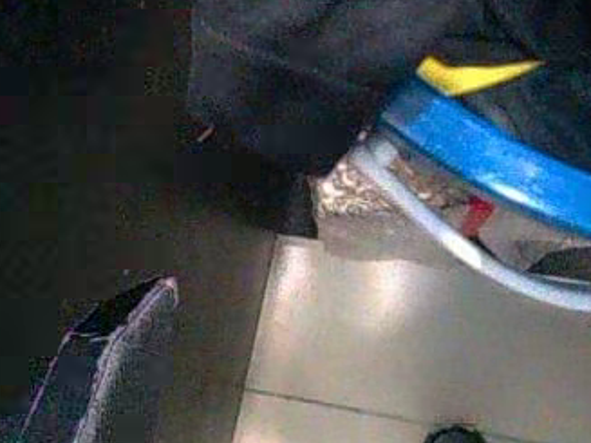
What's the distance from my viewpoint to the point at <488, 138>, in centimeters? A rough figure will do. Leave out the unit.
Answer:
17
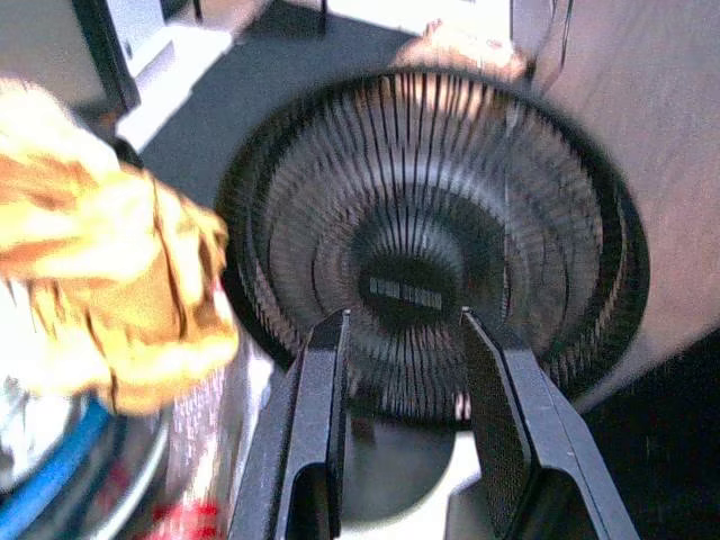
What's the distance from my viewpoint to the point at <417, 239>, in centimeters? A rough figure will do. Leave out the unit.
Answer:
33
